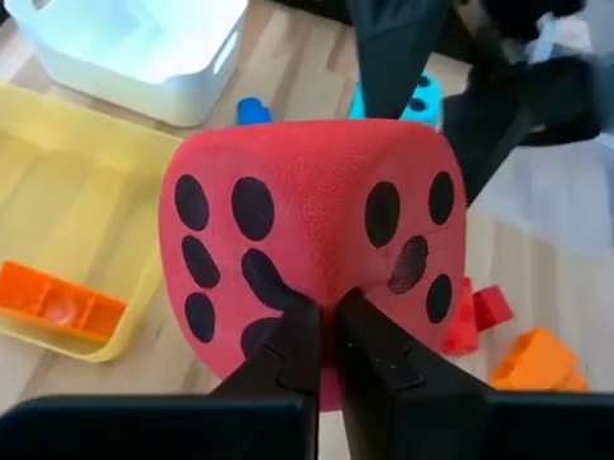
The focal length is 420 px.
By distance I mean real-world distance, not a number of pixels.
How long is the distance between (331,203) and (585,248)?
44.6cm

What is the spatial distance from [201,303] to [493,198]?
1.266ft

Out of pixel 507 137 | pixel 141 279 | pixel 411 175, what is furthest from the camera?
pixel 141 279

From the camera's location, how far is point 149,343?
32.7 centimetres

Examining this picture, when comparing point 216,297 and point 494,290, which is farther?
point 494,290

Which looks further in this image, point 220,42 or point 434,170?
point 220,42

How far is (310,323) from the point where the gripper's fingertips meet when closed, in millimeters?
27

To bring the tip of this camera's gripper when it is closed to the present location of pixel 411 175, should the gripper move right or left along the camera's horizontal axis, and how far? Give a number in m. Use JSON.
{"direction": "right", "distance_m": 0.024}

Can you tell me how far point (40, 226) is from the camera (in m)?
0.35

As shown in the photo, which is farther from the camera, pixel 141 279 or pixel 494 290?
pixel 494 290

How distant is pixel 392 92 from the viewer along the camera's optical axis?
0.14 metres

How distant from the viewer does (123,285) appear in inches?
13.53

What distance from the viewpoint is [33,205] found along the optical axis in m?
0.36

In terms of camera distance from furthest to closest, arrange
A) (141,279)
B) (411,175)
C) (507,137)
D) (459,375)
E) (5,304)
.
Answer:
(141,279), (5,304), (507,137), (411,175), (459,375)

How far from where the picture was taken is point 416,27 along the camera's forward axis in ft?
0.46

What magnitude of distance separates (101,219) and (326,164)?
0.33m

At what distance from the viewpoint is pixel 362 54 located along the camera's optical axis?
154mm

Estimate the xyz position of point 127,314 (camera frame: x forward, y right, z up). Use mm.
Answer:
(293, -130, -62)

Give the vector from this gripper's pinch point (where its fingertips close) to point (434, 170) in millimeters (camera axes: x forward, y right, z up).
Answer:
(16, 33, 38)

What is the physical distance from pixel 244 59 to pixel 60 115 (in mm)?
222

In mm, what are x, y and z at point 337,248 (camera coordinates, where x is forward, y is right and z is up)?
(98, 7, -4)

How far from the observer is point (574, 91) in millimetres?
194

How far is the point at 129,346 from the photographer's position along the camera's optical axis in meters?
0.32

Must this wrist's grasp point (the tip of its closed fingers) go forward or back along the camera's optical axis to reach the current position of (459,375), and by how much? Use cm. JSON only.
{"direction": "back", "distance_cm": 4.6}

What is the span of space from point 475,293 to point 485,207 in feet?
0.39

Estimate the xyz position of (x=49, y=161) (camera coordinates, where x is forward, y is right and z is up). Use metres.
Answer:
(0.383, -0.247, 0.066)

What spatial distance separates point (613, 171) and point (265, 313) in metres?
0.35
